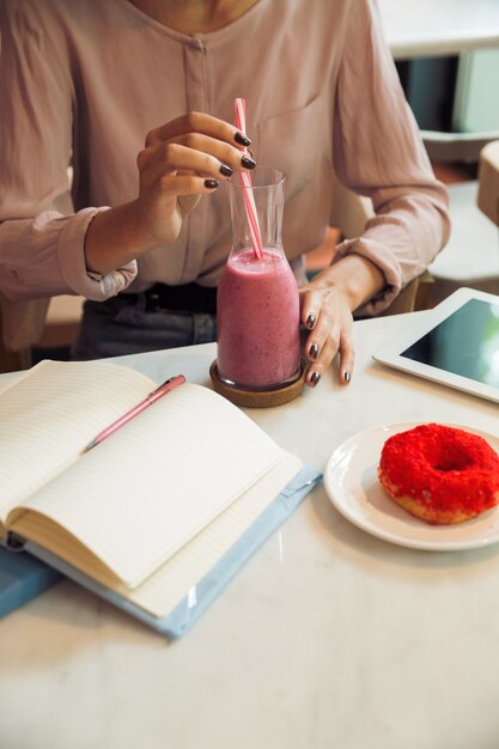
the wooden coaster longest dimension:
0.08 metres
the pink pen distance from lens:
1.20 metres
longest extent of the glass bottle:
0.21 metres
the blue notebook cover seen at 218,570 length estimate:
0.20 metres
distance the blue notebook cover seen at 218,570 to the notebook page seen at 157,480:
0.09 metres
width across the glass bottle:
0.08 metres
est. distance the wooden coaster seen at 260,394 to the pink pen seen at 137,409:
0.13 metres
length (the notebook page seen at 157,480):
0.20 metres
